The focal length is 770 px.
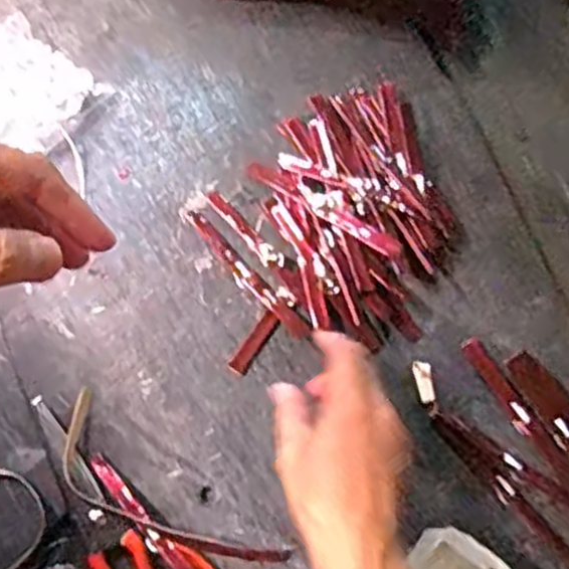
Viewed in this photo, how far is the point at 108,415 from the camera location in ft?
1.893

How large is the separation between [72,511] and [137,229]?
0.226m

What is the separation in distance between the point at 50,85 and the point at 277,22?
204 millimetres

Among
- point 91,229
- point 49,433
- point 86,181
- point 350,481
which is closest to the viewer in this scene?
point 91,229

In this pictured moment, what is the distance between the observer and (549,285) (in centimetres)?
65.7

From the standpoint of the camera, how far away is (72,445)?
1.832ft

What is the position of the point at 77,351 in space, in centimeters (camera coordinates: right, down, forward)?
(-16.2, 5.2, 58.8)

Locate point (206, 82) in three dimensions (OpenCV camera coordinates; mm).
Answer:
(-69, -173, 663)

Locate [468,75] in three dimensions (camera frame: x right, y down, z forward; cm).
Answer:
(15.9, -18.3, 70.0)

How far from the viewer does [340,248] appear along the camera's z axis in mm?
623

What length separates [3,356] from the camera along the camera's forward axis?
0.586 meters

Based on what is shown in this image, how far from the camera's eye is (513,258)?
0.658 meters

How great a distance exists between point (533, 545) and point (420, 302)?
7.74 inches

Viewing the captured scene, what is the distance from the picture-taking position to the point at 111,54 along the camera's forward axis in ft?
2.160

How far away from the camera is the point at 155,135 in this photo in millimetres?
646

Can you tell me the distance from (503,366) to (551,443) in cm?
6.6

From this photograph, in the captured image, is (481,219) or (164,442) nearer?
(164,442)

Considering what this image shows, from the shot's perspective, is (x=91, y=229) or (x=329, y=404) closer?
(x=91, y=229)

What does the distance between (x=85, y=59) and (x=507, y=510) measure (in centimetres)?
49.6

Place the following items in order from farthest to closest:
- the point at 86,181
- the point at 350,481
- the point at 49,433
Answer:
the point at 86,181 → the point at 49,433 → the point at 350,481

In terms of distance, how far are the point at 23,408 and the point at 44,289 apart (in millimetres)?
94

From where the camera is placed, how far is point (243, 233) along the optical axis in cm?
62.8
